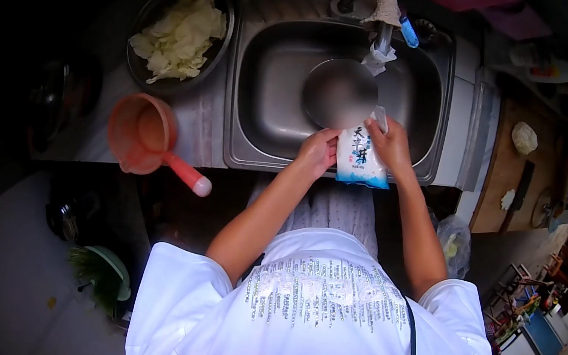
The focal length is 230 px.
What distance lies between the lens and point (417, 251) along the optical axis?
34.2 cm

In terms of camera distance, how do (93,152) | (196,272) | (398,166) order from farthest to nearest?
(93,152) > (398,166) > (196,272)

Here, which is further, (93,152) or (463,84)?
(93,152)

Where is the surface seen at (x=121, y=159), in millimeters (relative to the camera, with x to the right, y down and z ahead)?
(-379, -44, 441)

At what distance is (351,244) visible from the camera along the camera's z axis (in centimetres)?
41.7

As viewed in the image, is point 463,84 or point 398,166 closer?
point 398,166

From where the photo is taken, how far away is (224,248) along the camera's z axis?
13.41 inches

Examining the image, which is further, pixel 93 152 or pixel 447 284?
pixel 93 152

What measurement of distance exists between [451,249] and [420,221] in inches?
16.80

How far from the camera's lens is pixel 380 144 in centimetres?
37.0

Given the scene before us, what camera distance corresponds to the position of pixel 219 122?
0.491 m

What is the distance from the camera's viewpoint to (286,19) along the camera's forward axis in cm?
40.5

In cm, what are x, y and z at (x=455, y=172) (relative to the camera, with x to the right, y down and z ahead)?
(47.6, -1.8, 51.4)

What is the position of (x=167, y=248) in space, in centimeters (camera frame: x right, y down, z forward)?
(-16.7, 9.9, 28.9)

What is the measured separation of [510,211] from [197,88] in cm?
101.3

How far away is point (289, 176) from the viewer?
0.380m

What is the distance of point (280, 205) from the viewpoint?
1.240 feet

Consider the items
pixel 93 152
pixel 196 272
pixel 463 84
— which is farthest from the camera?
pixel 93 152

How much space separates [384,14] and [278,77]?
40.3 centimetres

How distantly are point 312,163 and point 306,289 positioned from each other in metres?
0.218

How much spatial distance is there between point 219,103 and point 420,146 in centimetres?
50.1

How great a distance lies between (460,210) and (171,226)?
60.86 inches

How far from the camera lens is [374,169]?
1.289 ft
